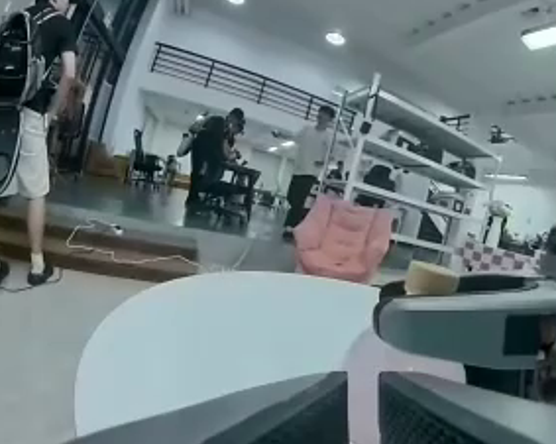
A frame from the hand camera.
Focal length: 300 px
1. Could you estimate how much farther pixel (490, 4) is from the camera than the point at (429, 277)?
~1.57 m
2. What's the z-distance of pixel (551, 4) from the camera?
~1.31 m
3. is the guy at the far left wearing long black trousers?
No, light-coloured shorts.
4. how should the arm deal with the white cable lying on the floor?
Lift it gently, don't yank it.
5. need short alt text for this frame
Wrist-cam view of a busy open workspace
